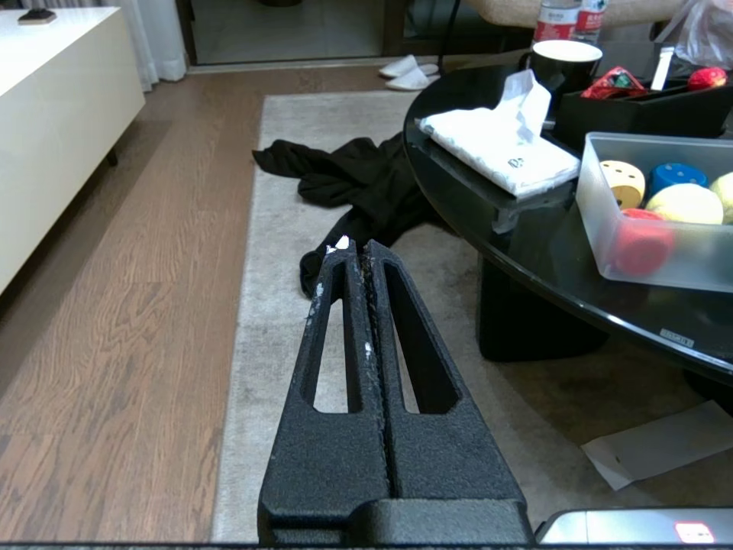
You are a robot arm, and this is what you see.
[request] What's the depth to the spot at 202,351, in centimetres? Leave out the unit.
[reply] 90.6
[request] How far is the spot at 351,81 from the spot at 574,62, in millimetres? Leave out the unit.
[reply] 1548
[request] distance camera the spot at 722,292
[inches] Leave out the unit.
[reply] 18.0
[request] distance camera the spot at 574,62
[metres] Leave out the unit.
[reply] 0.635
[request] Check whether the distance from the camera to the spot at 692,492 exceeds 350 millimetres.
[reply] yes
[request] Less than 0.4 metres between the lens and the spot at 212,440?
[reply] no
